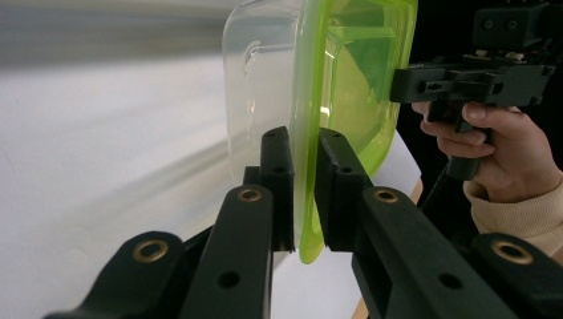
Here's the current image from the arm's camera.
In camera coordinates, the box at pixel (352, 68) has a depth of 7 inches.
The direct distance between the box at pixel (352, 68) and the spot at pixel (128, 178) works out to 6 inches.
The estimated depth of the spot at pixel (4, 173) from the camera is 5 inches.
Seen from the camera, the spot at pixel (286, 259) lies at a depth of 9 inches.
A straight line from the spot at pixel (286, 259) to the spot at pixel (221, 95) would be 6 inches long.
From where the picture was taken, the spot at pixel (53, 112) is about 6 inches away.
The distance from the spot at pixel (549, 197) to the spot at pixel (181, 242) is 14 inches.
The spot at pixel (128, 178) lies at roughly 7 inches from the camera.
